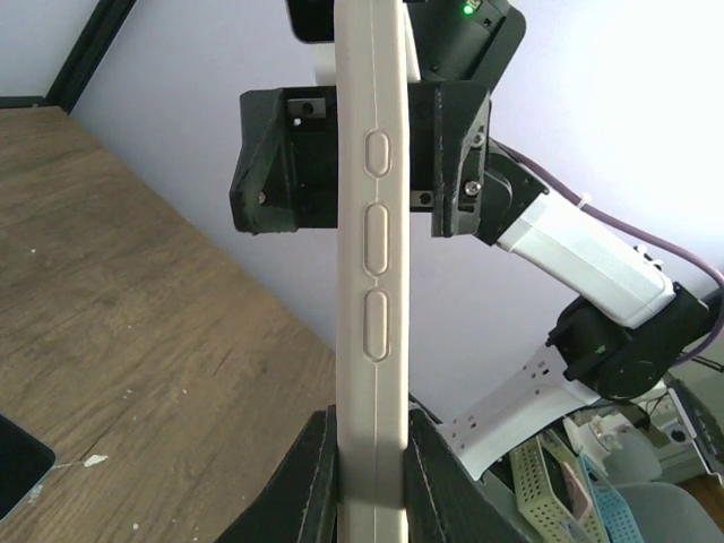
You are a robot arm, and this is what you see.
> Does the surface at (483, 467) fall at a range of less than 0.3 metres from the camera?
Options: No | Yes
No
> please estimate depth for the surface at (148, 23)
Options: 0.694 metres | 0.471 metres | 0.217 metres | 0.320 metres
0.694 metres
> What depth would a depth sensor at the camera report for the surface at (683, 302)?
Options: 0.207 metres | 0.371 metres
0.371 metres
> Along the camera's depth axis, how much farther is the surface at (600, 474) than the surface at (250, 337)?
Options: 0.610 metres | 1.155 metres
0.610 metres
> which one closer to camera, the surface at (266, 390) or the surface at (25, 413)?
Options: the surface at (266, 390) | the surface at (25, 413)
the surface at (25, 413)
